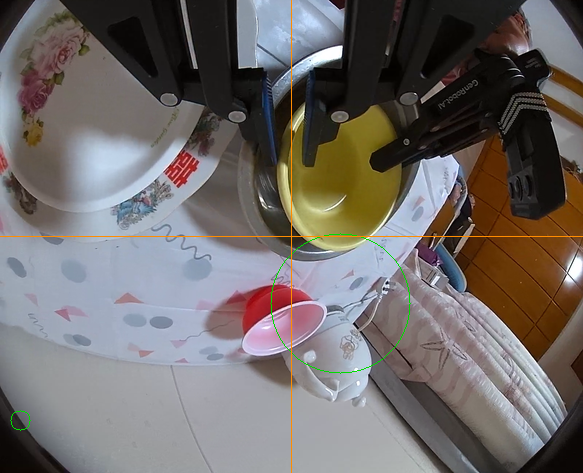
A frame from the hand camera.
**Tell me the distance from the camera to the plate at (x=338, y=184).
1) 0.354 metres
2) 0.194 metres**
2

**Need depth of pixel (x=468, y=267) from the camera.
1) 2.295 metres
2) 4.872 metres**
1

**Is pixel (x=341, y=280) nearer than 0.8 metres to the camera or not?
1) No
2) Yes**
2

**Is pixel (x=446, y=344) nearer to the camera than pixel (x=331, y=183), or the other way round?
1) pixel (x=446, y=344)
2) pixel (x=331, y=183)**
2

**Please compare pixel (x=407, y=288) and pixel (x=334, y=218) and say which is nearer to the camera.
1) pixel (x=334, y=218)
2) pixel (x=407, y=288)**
1

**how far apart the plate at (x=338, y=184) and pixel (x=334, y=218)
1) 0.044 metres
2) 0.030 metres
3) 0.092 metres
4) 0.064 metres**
2

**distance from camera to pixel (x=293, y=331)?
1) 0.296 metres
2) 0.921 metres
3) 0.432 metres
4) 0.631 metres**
1

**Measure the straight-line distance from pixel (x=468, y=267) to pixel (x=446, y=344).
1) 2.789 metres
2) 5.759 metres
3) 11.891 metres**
1

